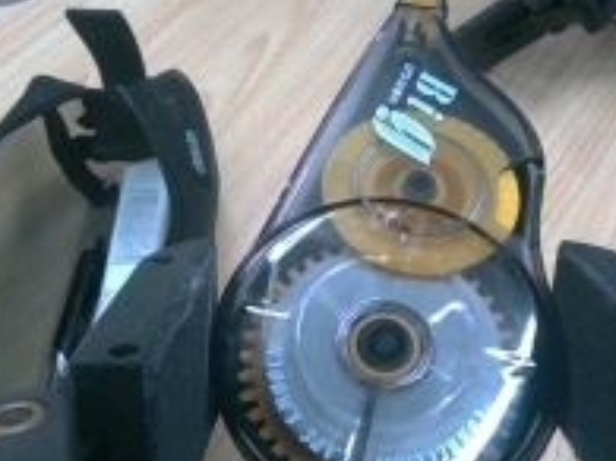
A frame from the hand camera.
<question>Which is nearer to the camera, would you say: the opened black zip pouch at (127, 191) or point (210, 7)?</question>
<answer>the opened black zip pouch at (127, 191)</answer>
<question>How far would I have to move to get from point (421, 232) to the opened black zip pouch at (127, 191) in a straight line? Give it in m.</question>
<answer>0.196 m</answer>
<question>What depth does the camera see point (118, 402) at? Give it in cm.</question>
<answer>7.2 cm</answer>
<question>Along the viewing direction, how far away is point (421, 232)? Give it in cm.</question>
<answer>9.5 cm</answer>
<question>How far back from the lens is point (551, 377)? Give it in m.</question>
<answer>0.091 m</answer>
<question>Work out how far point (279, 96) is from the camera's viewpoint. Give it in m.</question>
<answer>0.330 m</answer>
